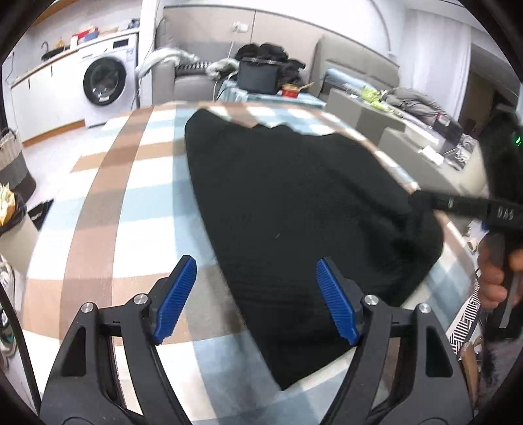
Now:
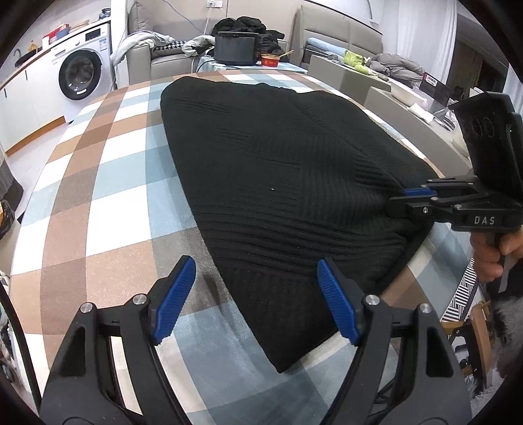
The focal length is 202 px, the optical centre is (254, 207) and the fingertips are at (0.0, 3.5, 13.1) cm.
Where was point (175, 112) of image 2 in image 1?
[198, 145]
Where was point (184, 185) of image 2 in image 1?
[205, 221]
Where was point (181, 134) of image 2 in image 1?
[203, 169]
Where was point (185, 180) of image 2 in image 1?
[206, 217]
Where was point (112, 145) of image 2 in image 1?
[138, 169]
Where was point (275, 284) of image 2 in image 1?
[283, 309]
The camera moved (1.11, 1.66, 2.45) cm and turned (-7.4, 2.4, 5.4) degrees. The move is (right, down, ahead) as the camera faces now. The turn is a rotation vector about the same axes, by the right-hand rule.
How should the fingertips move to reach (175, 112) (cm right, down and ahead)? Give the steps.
In image 1: (198, 145)
Lens distortion: too large to triangulate
Depth by eye ≈ 24.1 cm
Right of the camera ≈ -11.0 cm
Down from the camera ≈ -13.2 cm
Offset = (right, down, depth) - fingertips = (-11.0, -13.2, 24.1) - (0.0, 3.5, 13.1) = (-11.0, -16.7, 11.0) cm
Would the fingertips close on that exact spot? no
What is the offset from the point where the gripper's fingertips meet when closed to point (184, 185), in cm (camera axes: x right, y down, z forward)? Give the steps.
In image 1: (205, 221)
Lens distortion: too large to triangulate
Depth by eye ≈ 16.7 cm
Right of the camera ≈ -6.1 cm
Down from the camera ≈ -2.0 cm
Offset = (right, down, depth) - fingertips = (-6.1, -2.0, 16.7) - (0.0, 3.5, 13.1) = (-6.1, -5.5, 3.6) cm
Would the fingertips close on that exact spot? no
